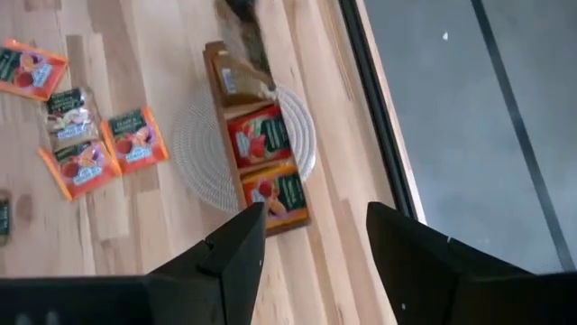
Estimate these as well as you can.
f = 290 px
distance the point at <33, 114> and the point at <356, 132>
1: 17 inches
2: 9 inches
1
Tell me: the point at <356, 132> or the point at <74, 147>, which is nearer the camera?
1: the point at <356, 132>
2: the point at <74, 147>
2
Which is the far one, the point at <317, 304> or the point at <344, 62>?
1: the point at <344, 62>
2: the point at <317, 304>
1
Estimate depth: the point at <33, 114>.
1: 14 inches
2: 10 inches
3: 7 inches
1
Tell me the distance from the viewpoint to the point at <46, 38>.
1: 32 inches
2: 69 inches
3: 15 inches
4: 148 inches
3
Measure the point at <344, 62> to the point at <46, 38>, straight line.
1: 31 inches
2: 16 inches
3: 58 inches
2
